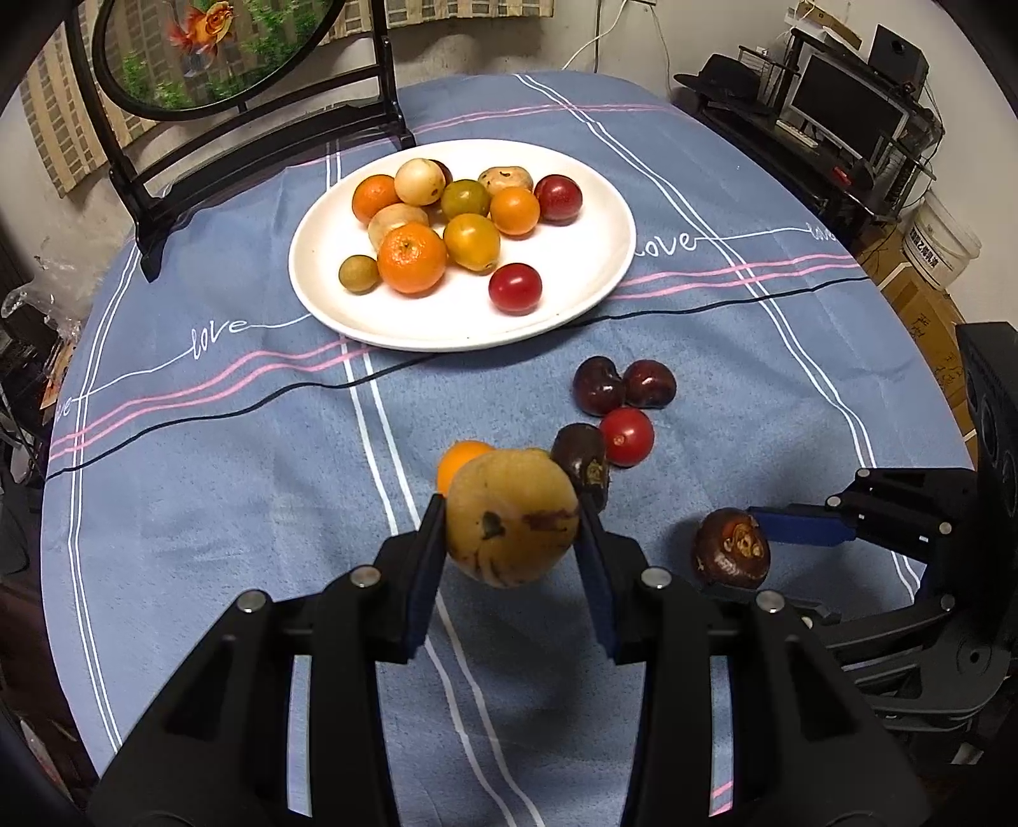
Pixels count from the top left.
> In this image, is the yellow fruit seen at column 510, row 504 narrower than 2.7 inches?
Yes.
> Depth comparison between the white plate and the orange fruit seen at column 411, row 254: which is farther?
The white plate.
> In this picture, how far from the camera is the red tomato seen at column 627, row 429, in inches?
7.4 inches.
